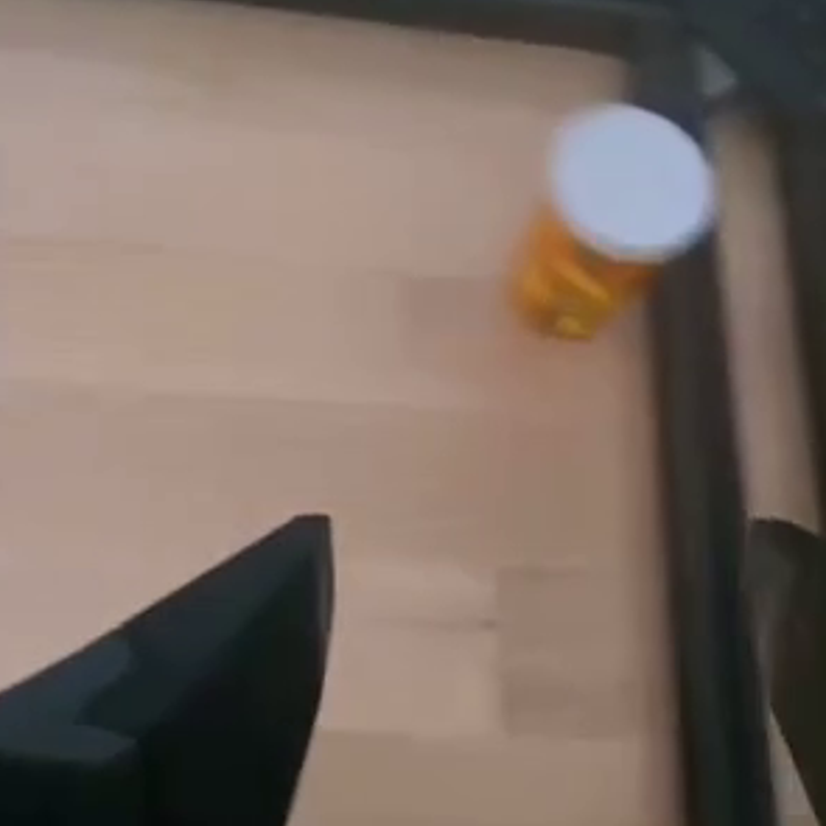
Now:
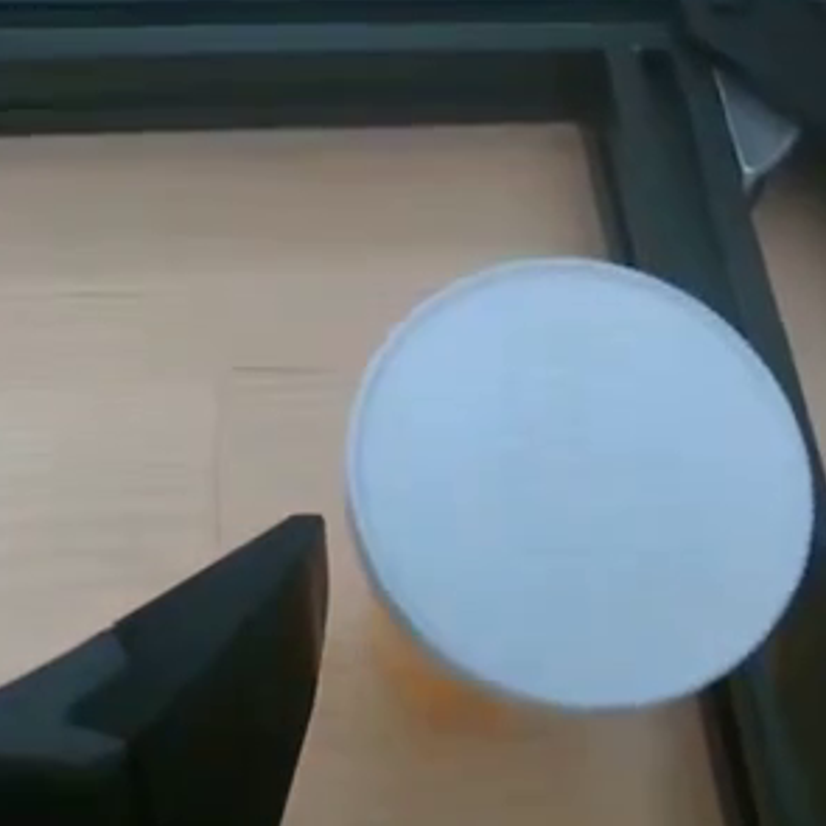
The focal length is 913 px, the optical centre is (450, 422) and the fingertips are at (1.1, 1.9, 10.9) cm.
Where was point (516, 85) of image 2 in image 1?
[590, 31]
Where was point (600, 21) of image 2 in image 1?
[638, 3]
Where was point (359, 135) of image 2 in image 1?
[504, 46]
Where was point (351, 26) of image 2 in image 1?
out of view
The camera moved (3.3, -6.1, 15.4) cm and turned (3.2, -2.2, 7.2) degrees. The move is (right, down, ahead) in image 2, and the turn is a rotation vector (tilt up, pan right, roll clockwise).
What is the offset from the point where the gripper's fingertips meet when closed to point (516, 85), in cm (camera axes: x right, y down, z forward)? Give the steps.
Same point in image 1: (590, 31)
Lens distortion: small
With the camera's turn undone = (590, 31) rotated by (-3.2, 2.2, -7.2) degrees = (576, 72)
Shift in x = 576 - 516 = 60 px
Pixels from centre = 576 - 450 = 126 px
Depth = (focal length * move right - pixels from centre * move ahead) / shift = (913 * 3.3 - 126 * 15.4) / 60 = (3012.9 - 1940.4) / 60 = 1072.5 / 60 = 17.9 cm
Right of the camera = (x - centre x) * depth / focal length = (516 - 450) * 17.9 / 913 = 1.3 cm
Down from the camera = (y - centre y) * depth / focal length = (85 - 422) * 17.9 / 913 = -6.6 cm
Offset = (right, down, depth) - fingertips = (1.3, -6.6, 17.9) - (1.1, 1.9, 10.9) = (0.2, -8.5, 7.0) cm
If I closed now, would that point be between the fingertips? no
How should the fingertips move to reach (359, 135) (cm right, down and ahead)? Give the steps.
Same point in image 1: (504, 46)
Lens distortion: small
With the camera's turn undone = (504, 46) rotated by (-3.2, 2.2, -7.2) degrees = (494, 98)
Shift in x = 494 - 359 = 135 px
Pixels from centre = 494 - 450 = 44 px
Depth = (focal length * move right - pixels from centre * move ahead) / shift = (913 * 3.3 - 44 * 15.4) / 135 = (3012.9 - 677.6) / 135 = 2335.3 / 135 = 17.3 cm
Right of the camera = (x - centre x) * depth / focal length = (359 - 450) * 17.3 / 913 = -1.7 cm
Down from the camera = (y - centre y) * depth / focal length = (135 - 422) * 17.3 / 913 = -5.4 cm
Offset = (right, down, depth) - fingertips = (-1.7, -5.4, 17.3) - (1.1, 1.9, 10.9) = (-2.8, -7.3, 6.4) cm
If I closed now, would that point be between the fingertips? no
